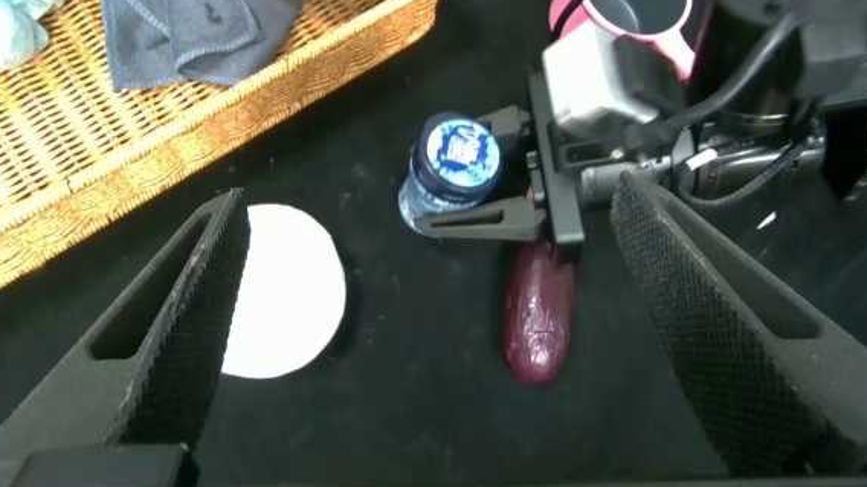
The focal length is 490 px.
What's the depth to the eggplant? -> 29.8 cm.
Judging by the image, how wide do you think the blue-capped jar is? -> Approximately 4.6 cm.
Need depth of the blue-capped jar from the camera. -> Close to 26.4 cm.
